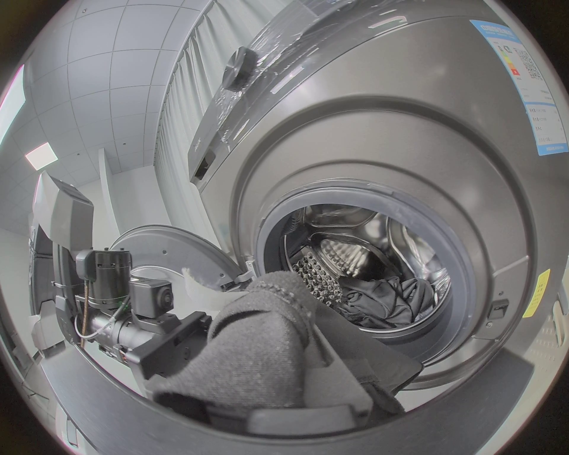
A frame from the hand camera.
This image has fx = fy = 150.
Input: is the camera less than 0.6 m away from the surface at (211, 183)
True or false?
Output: true
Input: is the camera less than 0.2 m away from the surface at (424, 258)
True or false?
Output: false
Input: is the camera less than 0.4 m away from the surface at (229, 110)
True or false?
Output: true
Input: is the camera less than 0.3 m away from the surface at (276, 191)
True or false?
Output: true
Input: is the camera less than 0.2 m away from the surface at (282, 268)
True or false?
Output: false
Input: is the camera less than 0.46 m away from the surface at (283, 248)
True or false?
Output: true
